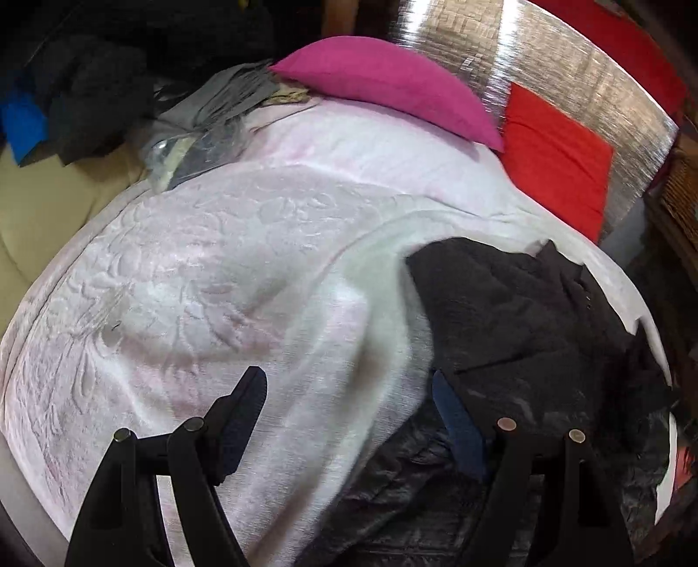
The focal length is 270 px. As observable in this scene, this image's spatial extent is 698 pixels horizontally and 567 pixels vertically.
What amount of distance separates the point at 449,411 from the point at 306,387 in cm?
10.1

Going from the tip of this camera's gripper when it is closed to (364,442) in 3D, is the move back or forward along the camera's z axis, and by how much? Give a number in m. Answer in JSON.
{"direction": "forward", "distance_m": 0.021}

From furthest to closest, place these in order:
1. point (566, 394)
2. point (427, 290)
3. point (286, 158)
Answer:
point (286, 158), point (427, 290), point (566, 394)

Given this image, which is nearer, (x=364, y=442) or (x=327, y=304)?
(x=364, y=442)

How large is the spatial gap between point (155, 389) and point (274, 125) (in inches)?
16.91

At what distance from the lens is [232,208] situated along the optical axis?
28.6 cm

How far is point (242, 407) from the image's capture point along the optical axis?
84 millimetres

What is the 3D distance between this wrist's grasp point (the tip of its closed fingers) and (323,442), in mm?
56

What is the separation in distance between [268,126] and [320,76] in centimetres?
12.5

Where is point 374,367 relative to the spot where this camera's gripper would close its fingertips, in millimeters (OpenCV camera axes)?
(19, 14, 56)

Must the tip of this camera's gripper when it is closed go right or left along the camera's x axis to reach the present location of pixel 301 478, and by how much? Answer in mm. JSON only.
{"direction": "left", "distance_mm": 27}

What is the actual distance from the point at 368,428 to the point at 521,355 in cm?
12.0

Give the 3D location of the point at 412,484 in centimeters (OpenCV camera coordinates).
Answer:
(3.7, 10.7, 12.5)

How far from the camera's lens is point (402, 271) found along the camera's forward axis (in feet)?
0.824

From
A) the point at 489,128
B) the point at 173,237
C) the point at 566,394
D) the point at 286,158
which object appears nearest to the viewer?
the point at 566,394

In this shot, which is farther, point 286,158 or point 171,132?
point 286,158

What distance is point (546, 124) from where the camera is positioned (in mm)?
460

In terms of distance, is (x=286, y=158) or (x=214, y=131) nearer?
(x=214, y=131)

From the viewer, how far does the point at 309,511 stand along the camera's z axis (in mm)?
119

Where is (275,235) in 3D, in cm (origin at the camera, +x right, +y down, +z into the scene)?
(-7.3, -6.5, 26.0)

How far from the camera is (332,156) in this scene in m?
0.383

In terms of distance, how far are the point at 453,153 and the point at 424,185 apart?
0.084 m

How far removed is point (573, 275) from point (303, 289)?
0.366 metres

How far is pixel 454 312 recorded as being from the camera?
190mm

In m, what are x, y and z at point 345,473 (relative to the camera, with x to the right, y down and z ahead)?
(-0.001, 0.105, 0.137)

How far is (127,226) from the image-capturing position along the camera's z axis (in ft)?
0.821

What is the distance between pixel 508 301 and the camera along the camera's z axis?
200mm
